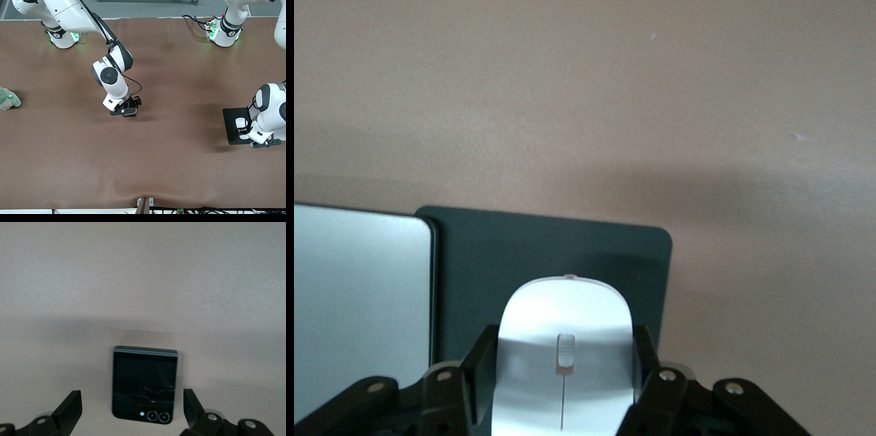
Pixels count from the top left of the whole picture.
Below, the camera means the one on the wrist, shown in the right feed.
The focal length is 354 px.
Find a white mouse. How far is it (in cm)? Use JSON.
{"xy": [565, 364], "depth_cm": 14.0}
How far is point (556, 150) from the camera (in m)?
0.211
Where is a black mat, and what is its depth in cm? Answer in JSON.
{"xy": [549, 259], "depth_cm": 22.0}
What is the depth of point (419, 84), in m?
0.208
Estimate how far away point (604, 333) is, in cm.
14.2
